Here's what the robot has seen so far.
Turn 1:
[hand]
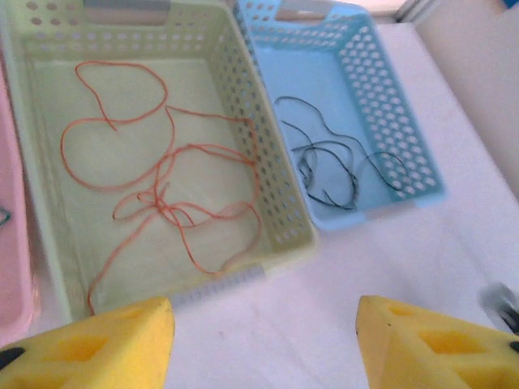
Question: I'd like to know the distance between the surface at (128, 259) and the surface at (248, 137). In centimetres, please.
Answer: 17.9

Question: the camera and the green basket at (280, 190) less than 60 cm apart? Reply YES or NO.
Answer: YES

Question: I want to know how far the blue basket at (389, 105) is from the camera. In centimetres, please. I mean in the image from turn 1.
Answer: 44.2

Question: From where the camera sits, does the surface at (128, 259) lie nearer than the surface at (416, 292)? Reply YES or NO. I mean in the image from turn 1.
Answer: YES

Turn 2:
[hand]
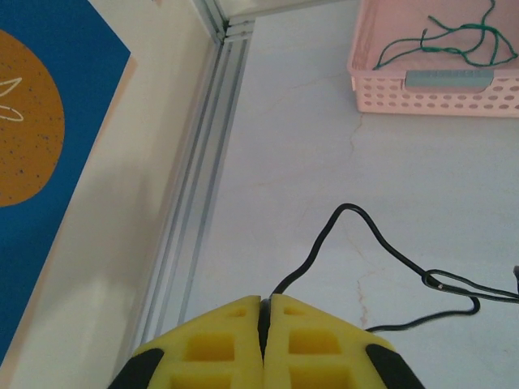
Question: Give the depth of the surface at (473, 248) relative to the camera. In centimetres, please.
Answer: 32.5

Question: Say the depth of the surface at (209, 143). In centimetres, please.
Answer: 50.7

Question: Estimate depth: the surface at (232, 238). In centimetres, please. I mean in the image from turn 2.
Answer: 41.6

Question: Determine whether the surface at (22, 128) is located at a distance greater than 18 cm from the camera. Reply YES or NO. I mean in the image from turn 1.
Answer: YES

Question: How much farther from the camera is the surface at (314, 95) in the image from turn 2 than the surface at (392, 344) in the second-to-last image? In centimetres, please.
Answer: 40.1

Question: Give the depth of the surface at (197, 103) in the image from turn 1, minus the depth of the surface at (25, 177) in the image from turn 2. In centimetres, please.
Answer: 8.0

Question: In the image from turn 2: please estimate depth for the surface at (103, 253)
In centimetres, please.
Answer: 39.3

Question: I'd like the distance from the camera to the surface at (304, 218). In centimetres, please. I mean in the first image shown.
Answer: 29.9

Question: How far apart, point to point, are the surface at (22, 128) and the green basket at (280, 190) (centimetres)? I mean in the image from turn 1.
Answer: 22.3

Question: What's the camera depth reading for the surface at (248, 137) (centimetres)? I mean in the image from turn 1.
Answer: 36.1

